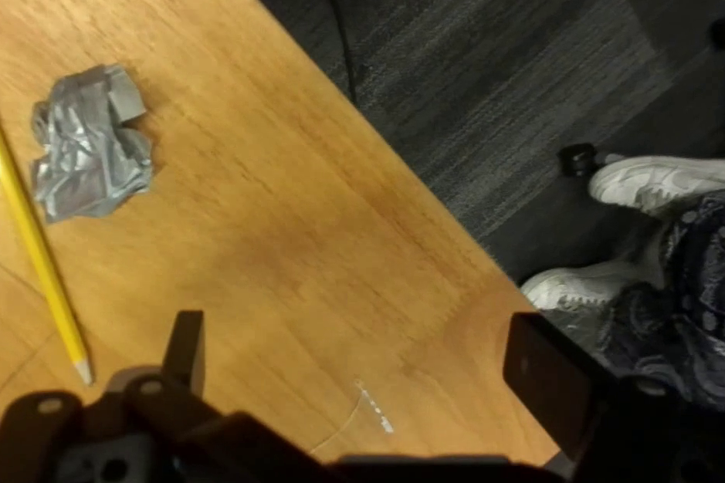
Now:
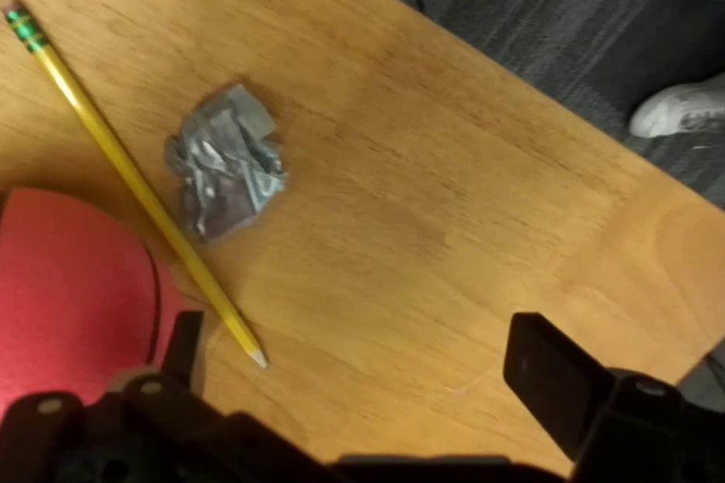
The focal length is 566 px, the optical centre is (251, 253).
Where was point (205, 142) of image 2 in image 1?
[71, 108]
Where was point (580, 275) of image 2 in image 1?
[422, 362]
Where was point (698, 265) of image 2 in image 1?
hidden
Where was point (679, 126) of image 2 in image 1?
[557, 305]
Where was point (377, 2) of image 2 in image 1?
[275, 35]
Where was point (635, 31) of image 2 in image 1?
[531, 210]
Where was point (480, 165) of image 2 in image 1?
[345, 222]
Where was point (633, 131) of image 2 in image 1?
[518, 298]
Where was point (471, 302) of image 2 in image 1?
[314, 364]
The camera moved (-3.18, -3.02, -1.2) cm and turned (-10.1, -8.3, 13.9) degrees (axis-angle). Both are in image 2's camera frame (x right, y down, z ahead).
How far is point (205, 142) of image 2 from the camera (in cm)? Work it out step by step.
Same point in image 1: (71, 108)
Lens distortion: small
Without the rotation = (71, 108) rotated by (10.1, 8.3, -13.9) degrees = (108, 44)
Disparity in y = 44 - 142 = -98 px
Pixels from centre = 44 - 253 = -209 px
Depth = (focal length · move down - pixels from centre · move ahead) / disparity = (566 · (-3.02) - (-209) · (-1.2)) / (-98) = (-1709.32 - 250.8) / (-98) = -1960.12 / (-98) = 20.0 cm
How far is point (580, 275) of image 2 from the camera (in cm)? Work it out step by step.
Same point in image 1: (422, 362)
Lens distortion: small
Without the rotation = (422, 362) rotated by (10.1, 8.3, -13.9) degrees = (523, 209)
Disparity in y = 209 - 275 = -66 px
Pixels from centre = 209 - 253 = -44 px
Depth = (focal length · move down - pixels from centre · move ahead) / disparity = (566 · (-3.02) - (-44) · (-1.2)) / (-66) = (-1709.32 - 52.8) / (-66) = -1762.12 / (-66) = 26.7 cm
